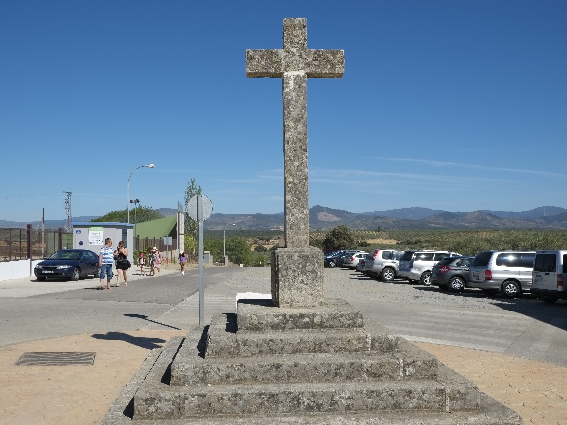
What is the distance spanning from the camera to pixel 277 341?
5.56 m

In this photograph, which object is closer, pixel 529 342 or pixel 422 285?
pixel 529 342

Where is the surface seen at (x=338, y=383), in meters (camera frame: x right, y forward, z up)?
(0.53, 5.22, -1.63)

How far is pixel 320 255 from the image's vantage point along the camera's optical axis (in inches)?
246

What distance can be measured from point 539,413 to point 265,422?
301 cm

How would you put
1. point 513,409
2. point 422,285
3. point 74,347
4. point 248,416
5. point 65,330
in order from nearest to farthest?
point 248,416
point 513,409
point 74,347
point 65,330
point 422,285

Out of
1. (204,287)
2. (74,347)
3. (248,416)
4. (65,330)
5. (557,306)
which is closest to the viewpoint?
(248,416)

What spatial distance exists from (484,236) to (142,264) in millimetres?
50965

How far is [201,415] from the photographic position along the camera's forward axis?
4.89 metres

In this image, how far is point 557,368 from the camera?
315 inches

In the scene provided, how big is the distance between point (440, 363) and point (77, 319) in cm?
879

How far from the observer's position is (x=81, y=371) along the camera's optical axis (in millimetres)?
7341

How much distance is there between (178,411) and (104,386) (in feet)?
7.21

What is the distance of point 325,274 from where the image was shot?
33378 millimetres

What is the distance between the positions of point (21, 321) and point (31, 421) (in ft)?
23.7

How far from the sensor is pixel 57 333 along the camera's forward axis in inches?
408

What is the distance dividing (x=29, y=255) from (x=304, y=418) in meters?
23.8

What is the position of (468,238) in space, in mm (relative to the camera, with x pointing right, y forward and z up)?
(15647, 46234, -2189)

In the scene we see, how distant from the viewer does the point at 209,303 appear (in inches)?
601

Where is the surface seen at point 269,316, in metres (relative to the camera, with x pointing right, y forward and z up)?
(-0.15, 5.79, -1.11)

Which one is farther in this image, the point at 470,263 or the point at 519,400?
the point at 470,263

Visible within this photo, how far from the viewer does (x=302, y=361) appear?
17.4 ft

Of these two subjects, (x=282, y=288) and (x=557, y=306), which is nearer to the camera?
(x=282, y=288)
